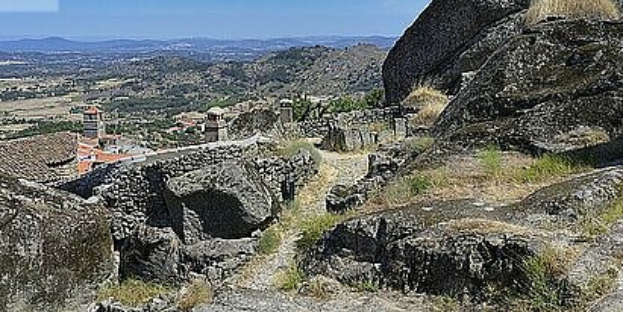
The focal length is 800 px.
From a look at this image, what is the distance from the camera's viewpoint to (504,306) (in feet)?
24.3

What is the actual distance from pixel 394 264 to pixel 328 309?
3.79ft

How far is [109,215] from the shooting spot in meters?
13.8

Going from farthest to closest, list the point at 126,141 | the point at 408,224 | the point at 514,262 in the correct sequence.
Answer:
the point at 126,141, the point at 408,224, the point at 514,262

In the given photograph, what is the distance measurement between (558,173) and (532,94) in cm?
265

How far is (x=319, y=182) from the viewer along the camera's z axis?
15.4m

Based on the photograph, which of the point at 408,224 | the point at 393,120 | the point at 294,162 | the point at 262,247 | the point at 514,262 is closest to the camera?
the point at 514,262

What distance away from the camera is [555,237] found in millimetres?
8071

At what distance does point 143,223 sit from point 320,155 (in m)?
4.42

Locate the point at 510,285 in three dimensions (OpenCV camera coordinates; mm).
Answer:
(1851, 1208, 7625)

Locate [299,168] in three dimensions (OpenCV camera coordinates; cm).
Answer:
(-23, 25, 1541)

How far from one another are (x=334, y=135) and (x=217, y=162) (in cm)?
404

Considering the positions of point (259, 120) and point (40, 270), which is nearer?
point (40, 270)

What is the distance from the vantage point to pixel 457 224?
867 cm

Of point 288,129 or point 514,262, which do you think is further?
point 288,129

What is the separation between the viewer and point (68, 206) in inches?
512

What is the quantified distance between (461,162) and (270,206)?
3770 mm

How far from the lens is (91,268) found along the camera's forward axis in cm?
1288

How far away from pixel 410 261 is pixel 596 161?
354cm

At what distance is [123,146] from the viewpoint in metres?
29.4

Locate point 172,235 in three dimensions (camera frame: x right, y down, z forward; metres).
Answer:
(-2.23, 1.27, 12.85)

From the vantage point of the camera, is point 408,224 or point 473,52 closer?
point 408,224

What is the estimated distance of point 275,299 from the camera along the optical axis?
26.0ft
